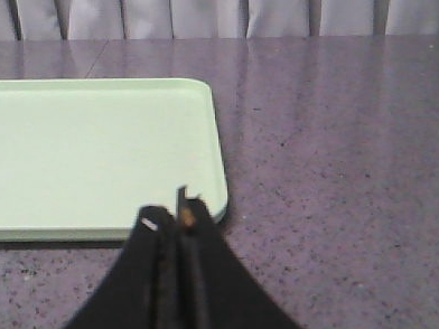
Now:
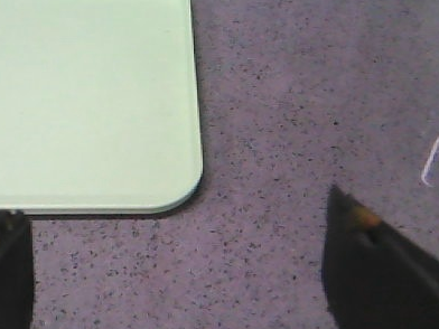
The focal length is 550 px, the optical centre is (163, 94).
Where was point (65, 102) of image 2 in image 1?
[87, 162]
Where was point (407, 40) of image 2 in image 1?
[430, 119]
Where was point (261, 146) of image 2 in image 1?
[290, 192]
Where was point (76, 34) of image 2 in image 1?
[101, 118]
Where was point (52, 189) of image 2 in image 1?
[69, 224]
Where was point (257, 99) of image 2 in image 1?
[282, 159]
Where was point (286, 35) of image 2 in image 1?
[307, 117]
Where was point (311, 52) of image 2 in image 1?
[335, 127]
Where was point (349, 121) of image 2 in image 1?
[382, 174]
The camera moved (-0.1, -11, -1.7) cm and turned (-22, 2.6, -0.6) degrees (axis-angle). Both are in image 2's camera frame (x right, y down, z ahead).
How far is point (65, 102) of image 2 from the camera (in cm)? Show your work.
Match in image 1: (87, 162)
Lens distortion: small
Corrected for the turn = (87, 162) rotated by (22, -2.6, 0.6) degrees = (59, -54)
Shift in y = -54 - 102 = -156 px
Pixels from centre = -54 - 94 = -148 px
Depth = (focal length * move down - pixels from centre * move ahead) / shift = (550 * (-11) - (-148) * (-1.7)) / (-156) = (-6050 - 251.6) / (-156) = -6301.6 / (-156) = 40.4 cm
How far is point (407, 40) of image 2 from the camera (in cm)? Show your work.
Match in image 1: (430, 119)
Lens distortion: small
Corrected for the turn = (430, 119) rotated by (22, -2.6, 0.6) degrees = (415, -95)
Shift in y = -95 - 40 = -135 px
Pixels from centre = -95 - 94 = -189 px
Depth = (focal length * move down - pixels from centre * move ahead) / shift = (550 * (-11) - (-189) * (-1.7)) / (-135) = (-6050 - 321.3) / (-135) = -6371.3 / (-135) = 47.2 cm
